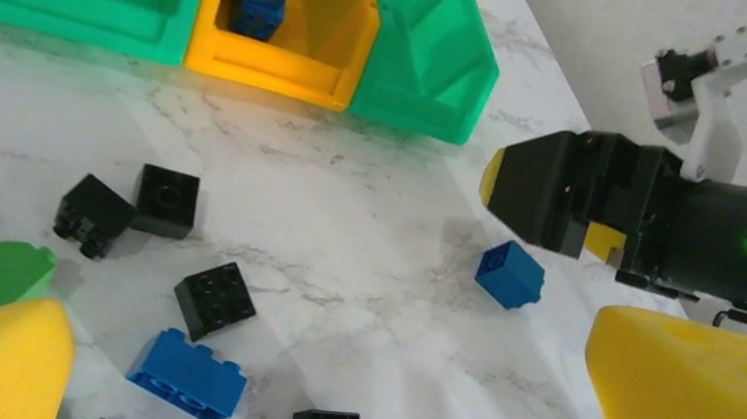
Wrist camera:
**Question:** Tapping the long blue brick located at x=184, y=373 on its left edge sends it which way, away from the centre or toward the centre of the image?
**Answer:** toward the centre

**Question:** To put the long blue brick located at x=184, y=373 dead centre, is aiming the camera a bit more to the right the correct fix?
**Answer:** no

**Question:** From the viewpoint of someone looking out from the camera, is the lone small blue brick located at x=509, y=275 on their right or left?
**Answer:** right

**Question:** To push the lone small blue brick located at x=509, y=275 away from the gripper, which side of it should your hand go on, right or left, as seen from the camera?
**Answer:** left

